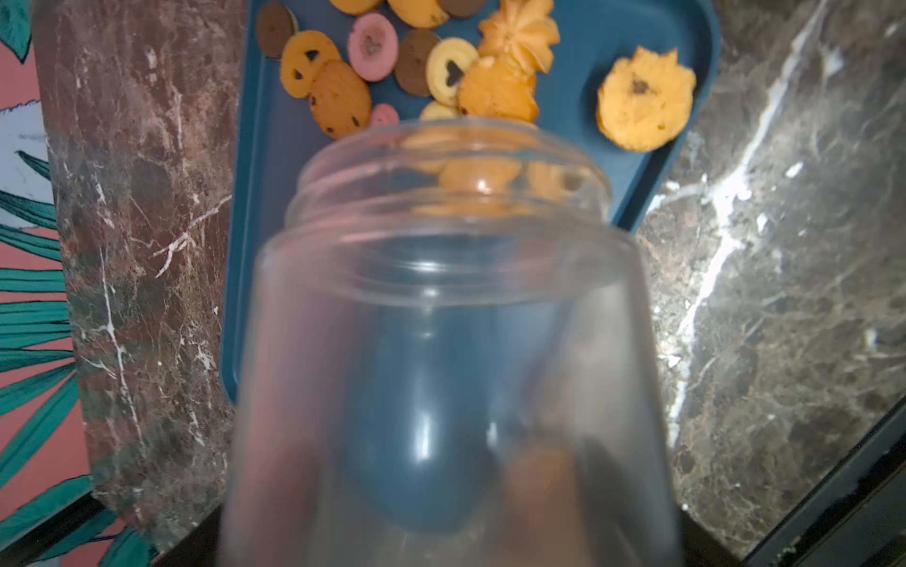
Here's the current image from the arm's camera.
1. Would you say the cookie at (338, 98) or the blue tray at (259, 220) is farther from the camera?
The blue tray.
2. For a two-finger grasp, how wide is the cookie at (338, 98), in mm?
Around 40 millimeters.
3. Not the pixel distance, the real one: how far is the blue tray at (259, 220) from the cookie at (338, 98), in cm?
Around 12.5 centimeters.
